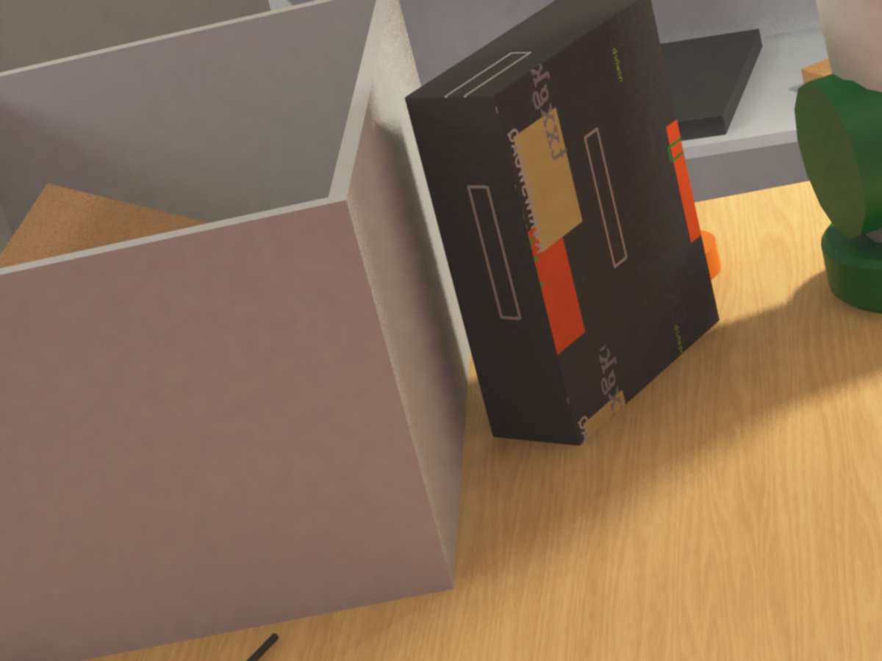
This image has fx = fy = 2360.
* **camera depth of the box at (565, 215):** 1.31 meters.
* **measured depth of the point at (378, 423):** 1.18 meters.
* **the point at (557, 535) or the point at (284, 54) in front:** The point at (557, 535).
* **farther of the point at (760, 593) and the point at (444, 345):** The point at (444, 345).
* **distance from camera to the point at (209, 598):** 1.23 meters.
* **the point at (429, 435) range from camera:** 1.25 meters.
